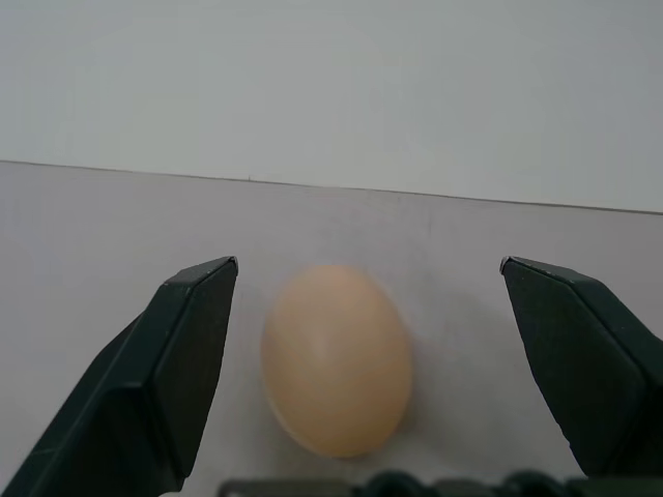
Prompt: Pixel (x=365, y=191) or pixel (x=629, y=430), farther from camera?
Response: pixel (x=365, y=191)

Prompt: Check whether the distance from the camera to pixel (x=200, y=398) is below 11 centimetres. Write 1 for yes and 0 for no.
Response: 1

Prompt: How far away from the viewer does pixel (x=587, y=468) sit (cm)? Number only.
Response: 6.9

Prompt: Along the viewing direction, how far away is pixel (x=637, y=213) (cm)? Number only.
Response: 16.7

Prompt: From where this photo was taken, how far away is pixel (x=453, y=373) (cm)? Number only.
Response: 11.7

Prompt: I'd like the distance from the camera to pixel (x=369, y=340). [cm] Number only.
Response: 9.6

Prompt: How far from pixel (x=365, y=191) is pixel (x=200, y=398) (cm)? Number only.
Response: 11.6

